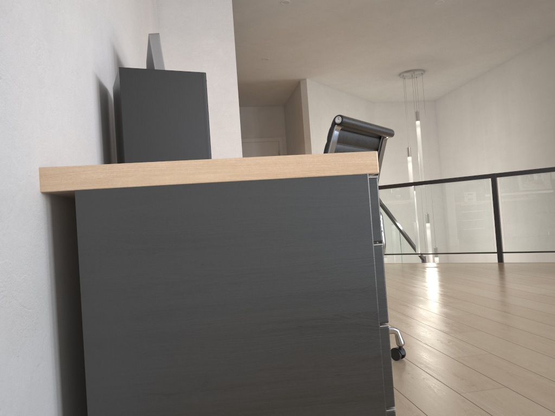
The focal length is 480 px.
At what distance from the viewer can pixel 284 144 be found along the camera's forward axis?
28.2ft

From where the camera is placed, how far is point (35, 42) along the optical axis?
831 mm

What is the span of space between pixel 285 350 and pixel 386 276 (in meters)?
4.17

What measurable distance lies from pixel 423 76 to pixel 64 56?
7.10 meters

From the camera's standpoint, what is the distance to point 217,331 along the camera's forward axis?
84 cm

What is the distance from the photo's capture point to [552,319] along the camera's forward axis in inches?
102

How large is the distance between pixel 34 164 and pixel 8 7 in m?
0.24

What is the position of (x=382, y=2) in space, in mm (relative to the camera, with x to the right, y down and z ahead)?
(1026, -2013, 4704)

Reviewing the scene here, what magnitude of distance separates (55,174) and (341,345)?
1.90ft

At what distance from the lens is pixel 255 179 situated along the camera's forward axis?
2.82ft

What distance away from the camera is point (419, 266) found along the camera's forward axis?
217 inches

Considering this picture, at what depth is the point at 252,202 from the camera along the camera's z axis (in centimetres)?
86

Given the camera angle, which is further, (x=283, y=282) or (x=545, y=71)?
(x=545, y=71)

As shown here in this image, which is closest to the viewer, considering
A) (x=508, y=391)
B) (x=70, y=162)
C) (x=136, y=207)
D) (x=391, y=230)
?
(x=136, y=207)

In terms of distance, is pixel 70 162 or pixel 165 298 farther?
pixel 70 162

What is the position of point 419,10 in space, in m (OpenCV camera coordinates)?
(1.46, -2.04, 4.95)

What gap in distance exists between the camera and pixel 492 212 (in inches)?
295

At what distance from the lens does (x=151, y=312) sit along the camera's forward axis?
825mm

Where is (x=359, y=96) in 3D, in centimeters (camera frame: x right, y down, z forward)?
(141, -194, 832)

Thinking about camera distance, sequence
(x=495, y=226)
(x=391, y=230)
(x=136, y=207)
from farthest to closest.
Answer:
(x=391, y=230), (x=495, y=226), (x=136, y=207)

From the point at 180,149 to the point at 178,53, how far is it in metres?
2.76

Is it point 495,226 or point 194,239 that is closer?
point 194,239

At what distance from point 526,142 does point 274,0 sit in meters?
4.17
